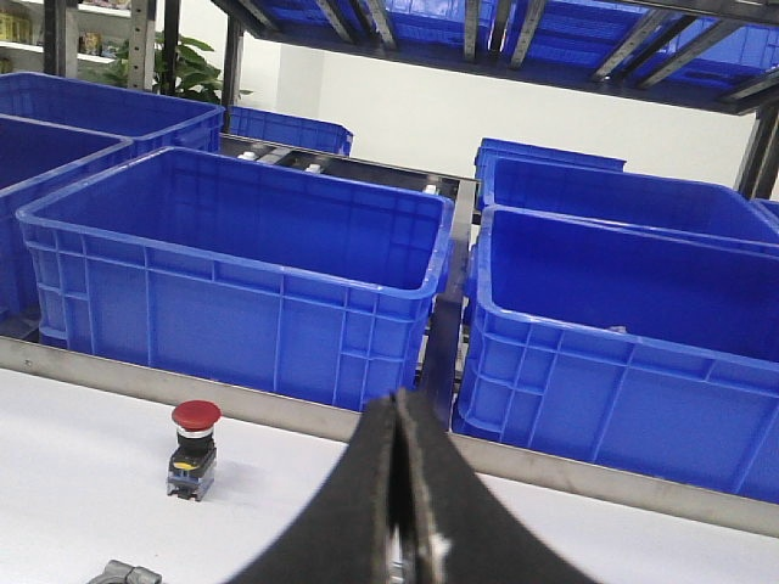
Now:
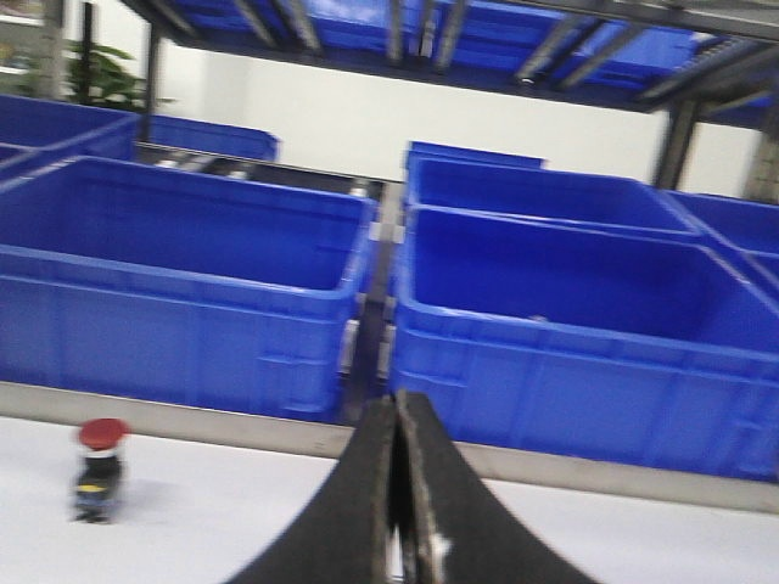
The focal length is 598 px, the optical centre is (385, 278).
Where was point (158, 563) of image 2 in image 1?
[243, 545]
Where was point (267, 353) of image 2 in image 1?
[347, 348]
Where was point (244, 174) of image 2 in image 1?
[318, 167]
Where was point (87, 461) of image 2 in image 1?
[179, 440]
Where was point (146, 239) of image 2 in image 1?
[230, 229]
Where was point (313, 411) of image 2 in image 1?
hidden
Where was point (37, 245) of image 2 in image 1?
[132, 231]
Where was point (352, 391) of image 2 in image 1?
[426, 389]
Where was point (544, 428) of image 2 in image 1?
[624, 442]
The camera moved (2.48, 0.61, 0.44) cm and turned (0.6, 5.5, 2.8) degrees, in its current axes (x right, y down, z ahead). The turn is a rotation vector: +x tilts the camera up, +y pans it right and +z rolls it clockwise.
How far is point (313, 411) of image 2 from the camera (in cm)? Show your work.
Same point in image 1: hidden, so can't triangulate
Estimated depth: about 61.2 cm
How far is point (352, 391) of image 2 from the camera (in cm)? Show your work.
Same point in image 1: (426, 389)
Lens distortion: small
Corrected for the turn = (426, 389) rotated by (-0.6, -5.5, -2.8) degrees = (374, 394)
Parallax in x = 374 - 352 = 22 px
Pixels from centre = 374 - 385 = -11 px
Depth = (focal length * move right - pixels from centre * move ahead) / parallax = (598 * 2.48 - (-11) * 0.44) / 22 = (1483.04 - (-4.84)) / 22 = 1487.88 / 22 = 67.6 cm
